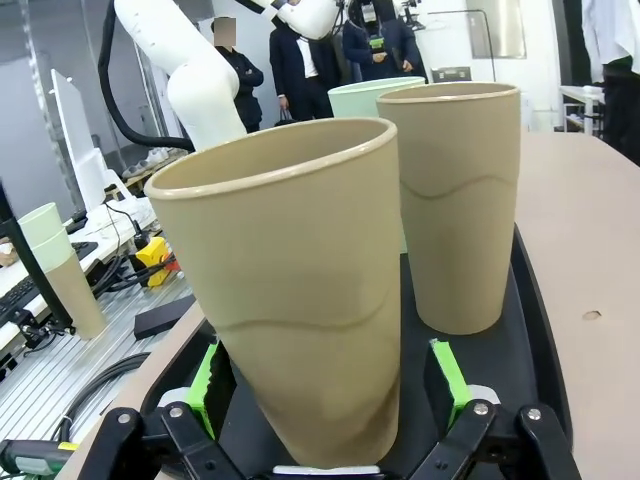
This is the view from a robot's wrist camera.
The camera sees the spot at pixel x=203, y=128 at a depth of 60 cm.
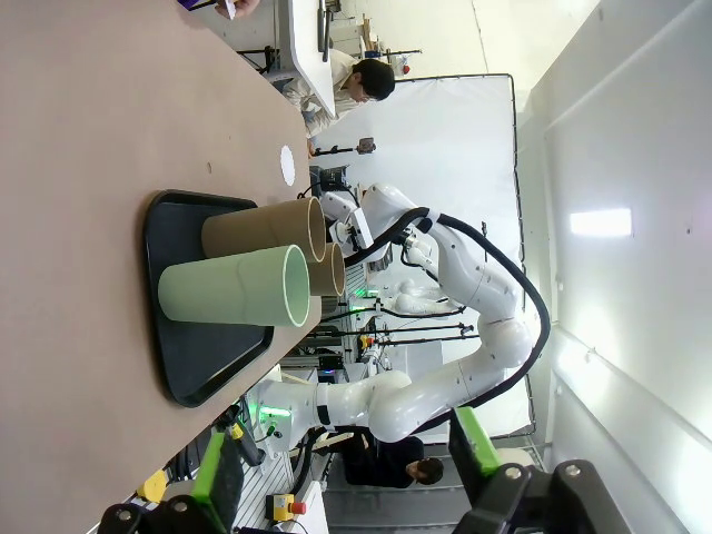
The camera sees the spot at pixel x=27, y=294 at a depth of 24 cm.
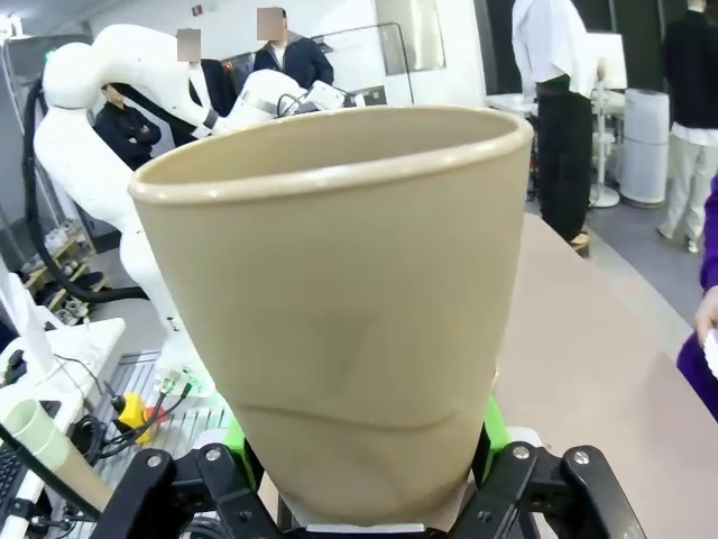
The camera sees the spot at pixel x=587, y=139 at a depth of 184 cm.
